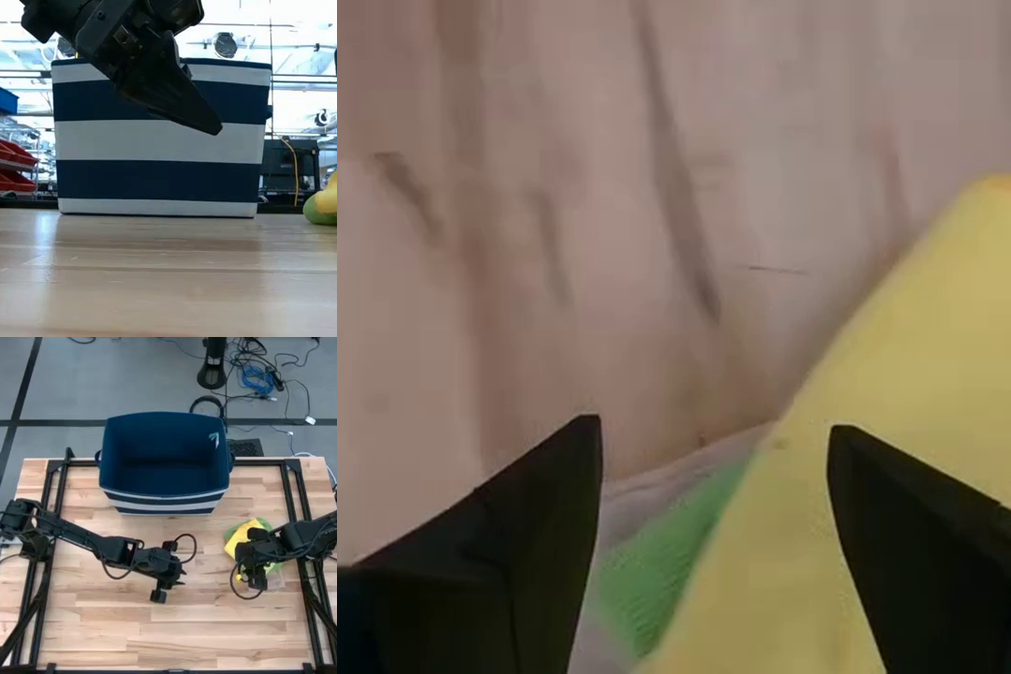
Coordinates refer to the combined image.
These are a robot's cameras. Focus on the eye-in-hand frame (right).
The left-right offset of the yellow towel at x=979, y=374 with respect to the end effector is 61 millimeters to the right.
